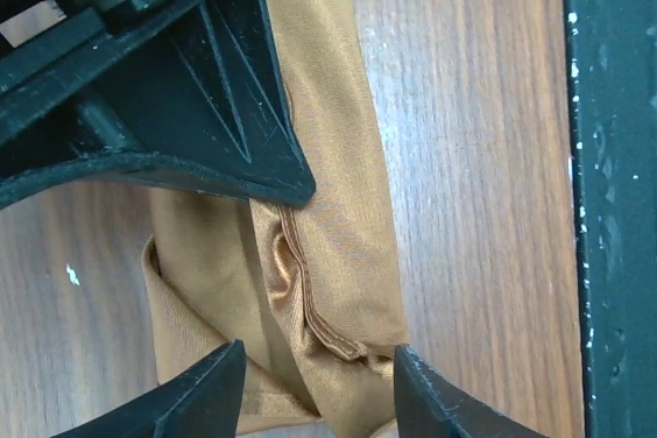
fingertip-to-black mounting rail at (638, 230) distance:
7.0 inches
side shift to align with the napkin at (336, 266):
right: 0.2 inches
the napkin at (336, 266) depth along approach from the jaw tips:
1.6 inches
